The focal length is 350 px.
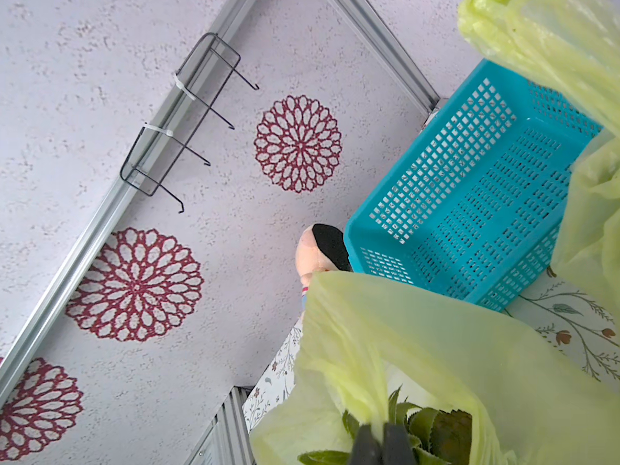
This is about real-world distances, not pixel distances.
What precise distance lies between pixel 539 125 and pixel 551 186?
4.03 inches

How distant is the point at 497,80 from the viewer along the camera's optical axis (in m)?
0.462

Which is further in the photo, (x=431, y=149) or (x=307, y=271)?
(x=307, y=271)

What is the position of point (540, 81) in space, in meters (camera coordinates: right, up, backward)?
(0.117, 0.072, -0.162)

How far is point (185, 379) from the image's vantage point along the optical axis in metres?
0.794

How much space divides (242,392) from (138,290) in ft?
1.032

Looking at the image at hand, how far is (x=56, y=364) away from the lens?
701 mm

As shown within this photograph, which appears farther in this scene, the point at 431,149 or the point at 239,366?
the point at 239,366

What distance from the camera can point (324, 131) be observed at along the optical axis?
70.4cm

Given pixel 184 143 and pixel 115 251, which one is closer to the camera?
pixel 184 143

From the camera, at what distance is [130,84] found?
1.947 ft

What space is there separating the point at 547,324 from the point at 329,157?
49.8 cm

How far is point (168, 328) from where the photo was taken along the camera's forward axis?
744mm

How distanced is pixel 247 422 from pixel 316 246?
0.375 m

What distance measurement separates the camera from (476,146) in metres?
0.501

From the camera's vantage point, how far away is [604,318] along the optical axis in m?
0.301

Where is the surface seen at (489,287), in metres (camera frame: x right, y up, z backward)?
(0.176, -0.050, -0.315)

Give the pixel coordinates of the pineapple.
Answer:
(433, 433)
